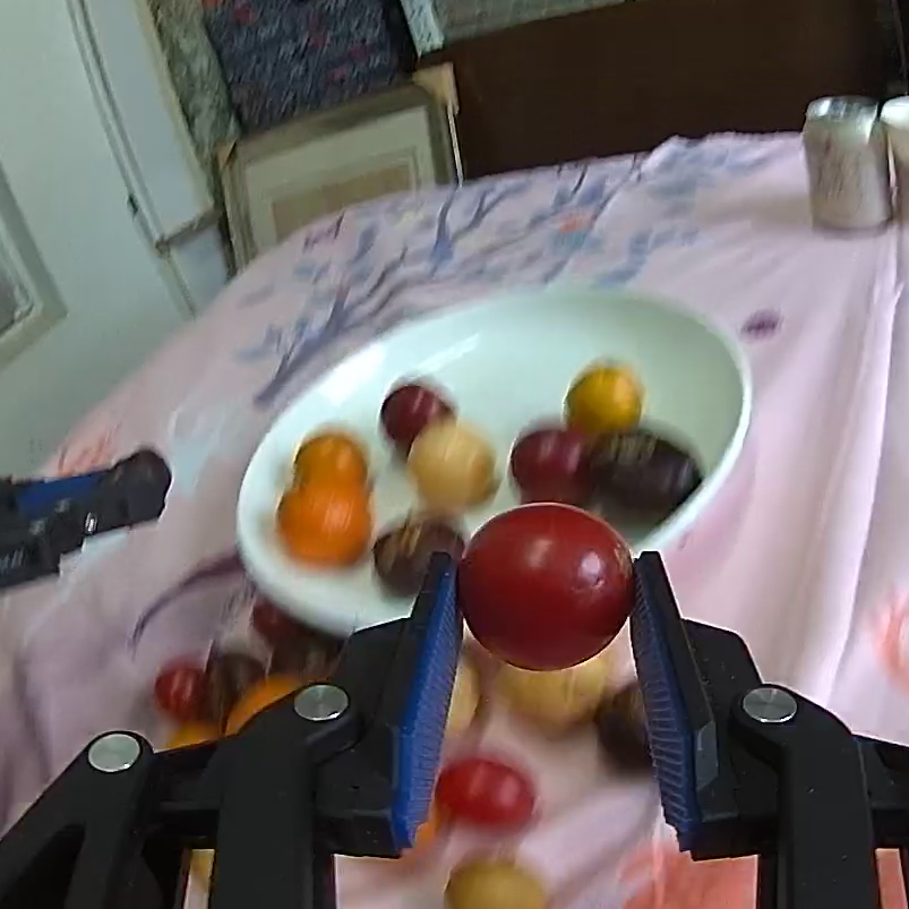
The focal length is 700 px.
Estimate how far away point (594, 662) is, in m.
0.214
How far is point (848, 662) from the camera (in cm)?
20.9
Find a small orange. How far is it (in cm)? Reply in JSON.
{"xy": [326, 522], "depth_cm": 29.1}
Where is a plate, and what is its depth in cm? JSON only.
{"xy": [508, 358], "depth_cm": 42.2}
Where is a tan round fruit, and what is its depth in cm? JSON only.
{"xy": [496, 894], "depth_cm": 15.9}
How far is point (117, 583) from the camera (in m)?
0.349
